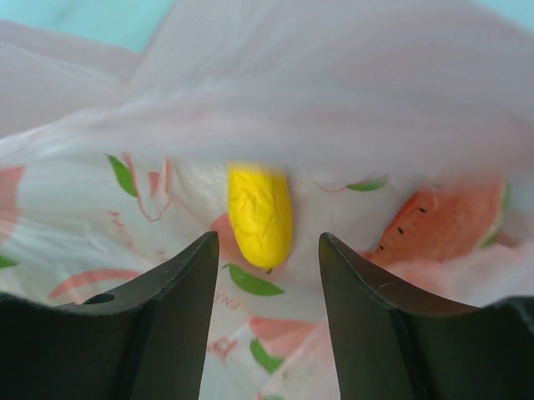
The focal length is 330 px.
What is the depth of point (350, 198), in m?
0.273
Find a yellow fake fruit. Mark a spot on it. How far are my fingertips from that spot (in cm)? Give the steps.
Where the fingertips would meet: at (265, 235), depth: about 14.9 cm
Yellow fake fruit: at (260, 215), depth: about 24.4 cm
Ahead = object depth - fingertip depth = 24.4 - 14.9 = 9.5 cm
Right of the fingertips: about -0.4 cm
Down from the fingertips: about -0.4 cm
Distance = sqrt(ahead^2 + right^2 + down^2) = sqrt(9.5^2 + (-0.4)^2 + (-0.4)^2) = 9.5 cm
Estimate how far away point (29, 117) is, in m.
0.320
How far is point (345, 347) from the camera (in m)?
0.097
